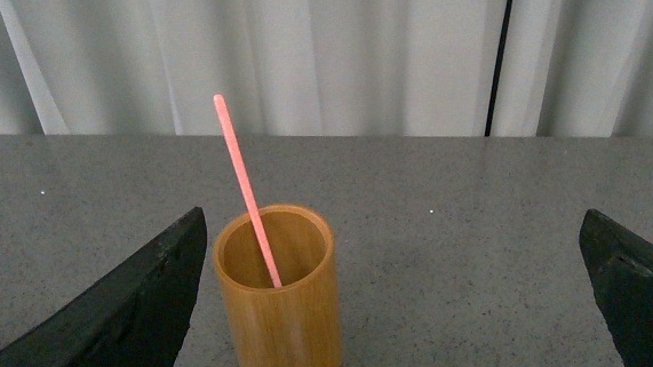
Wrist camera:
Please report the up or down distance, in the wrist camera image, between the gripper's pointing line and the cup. Roughly 17.6 centimeters down.
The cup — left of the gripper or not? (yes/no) Yes
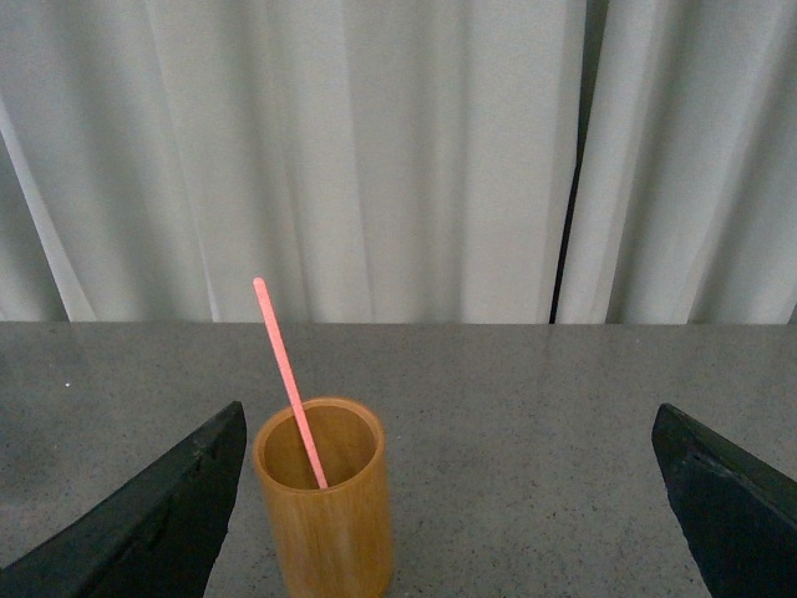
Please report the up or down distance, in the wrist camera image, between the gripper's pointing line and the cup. Roughly 17.2 centimeters down.
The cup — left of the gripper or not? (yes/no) Yes
